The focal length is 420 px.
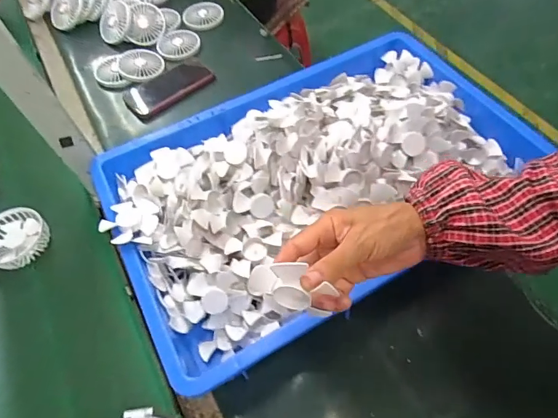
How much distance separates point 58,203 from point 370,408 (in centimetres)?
61.2

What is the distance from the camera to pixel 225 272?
522 mm

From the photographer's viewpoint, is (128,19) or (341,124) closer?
(341,124)

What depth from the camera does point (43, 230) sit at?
63.4 cm

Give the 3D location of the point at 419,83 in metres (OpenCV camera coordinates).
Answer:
(0.235, -0.210, 0.688)

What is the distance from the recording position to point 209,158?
1.928 feet

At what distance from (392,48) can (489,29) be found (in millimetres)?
1353

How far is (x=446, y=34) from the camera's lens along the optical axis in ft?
6.102

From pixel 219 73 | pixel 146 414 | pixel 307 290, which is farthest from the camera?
pixel 219 73

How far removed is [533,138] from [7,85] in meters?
0.667

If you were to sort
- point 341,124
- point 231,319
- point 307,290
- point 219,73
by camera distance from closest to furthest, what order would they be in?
point 307,290
point 231,319
point 341,124
point 219,73

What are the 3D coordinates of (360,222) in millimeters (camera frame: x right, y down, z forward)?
(68, 11, 345)

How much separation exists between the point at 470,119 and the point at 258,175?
0.346 meters

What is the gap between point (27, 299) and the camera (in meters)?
0.597

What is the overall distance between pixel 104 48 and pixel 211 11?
9.26 inches

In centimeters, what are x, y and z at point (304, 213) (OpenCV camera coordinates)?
(3.2, 0.6, 53.0)

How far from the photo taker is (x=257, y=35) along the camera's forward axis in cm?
89.1

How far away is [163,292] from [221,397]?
14.0 cm

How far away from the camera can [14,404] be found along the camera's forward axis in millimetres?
524

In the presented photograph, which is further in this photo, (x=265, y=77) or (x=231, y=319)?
(x=265, y=77)

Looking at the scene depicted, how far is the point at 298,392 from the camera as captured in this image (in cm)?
48.5

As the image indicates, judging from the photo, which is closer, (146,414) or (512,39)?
(146,414)

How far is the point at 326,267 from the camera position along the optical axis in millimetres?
334
